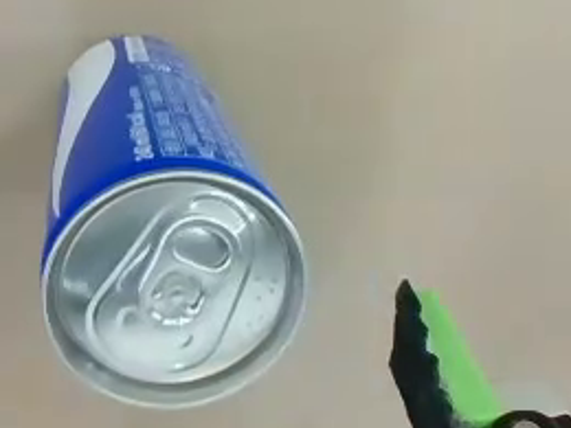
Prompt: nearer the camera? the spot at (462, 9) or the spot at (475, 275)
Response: spot at (462, 9)

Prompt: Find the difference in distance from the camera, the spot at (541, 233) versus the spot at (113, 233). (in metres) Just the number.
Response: 0.191

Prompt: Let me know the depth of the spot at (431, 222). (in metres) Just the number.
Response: 0.313

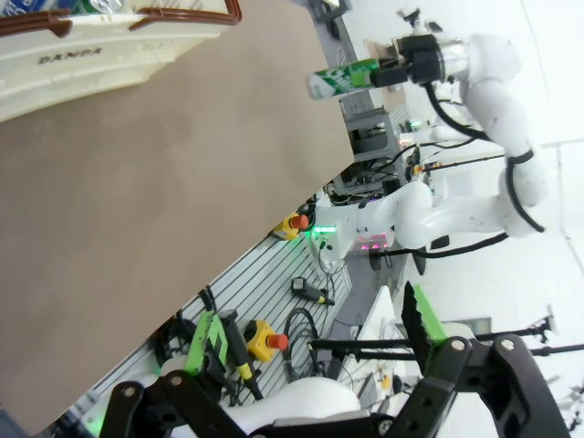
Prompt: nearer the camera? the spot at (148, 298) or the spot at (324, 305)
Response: spot at (148, 298)

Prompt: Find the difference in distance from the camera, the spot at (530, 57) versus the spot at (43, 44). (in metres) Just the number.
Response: 2.889

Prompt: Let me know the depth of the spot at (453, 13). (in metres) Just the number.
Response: 3.356

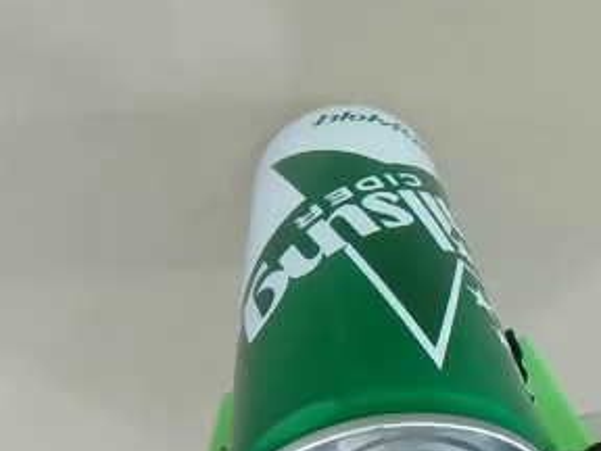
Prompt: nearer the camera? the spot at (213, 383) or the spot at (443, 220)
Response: spot at (443, 220)

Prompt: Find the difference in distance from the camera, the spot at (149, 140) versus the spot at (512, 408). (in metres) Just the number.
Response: 0.111

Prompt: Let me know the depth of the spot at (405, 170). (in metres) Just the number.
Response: 0.167

